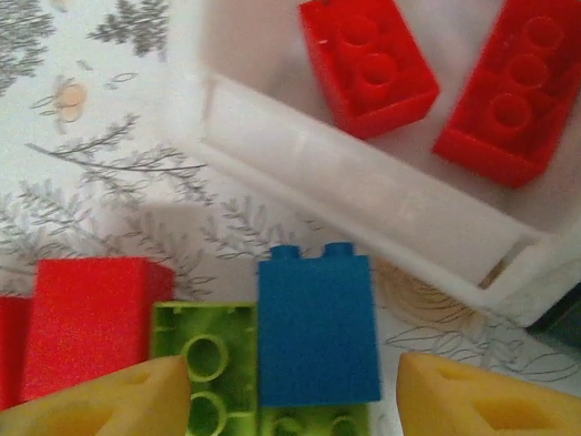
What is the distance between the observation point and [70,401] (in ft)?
0.23

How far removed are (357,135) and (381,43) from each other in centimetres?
3.1

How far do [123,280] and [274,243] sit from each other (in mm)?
53

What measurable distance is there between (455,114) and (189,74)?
0.270 ft

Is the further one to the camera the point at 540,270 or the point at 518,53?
the point at 518,53

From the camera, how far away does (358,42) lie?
14.5 cm

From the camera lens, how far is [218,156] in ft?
0.43

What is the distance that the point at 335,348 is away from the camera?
0.377 feet

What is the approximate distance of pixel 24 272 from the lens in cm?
15.5

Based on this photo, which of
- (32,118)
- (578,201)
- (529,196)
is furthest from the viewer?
(32,118)

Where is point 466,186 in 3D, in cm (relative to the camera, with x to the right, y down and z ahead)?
(6.2, -1.1, 15.3)

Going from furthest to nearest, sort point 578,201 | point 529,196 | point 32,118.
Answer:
point 32,118 → point 529,196 → point 578,201

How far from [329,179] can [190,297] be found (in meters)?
0.07

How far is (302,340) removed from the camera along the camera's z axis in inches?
4.57

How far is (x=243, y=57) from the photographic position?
0.444 feet

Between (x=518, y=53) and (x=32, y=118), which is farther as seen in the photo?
(x=32, y=118)

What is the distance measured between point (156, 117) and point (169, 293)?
0.07 m

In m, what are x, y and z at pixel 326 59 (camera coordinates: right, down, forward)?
(0.012, -0.053, 0.144)

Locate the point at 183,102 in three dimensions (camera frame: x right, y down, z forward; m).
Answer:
(-0.031, -0.033, 0.123)

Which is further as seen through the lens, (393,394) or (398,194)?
(393,394)

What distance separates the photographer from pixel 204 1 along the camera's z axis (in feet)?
0.35

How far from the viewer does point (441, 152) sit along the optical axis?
0.493 feet

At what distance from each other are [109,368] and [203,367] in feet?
0.09
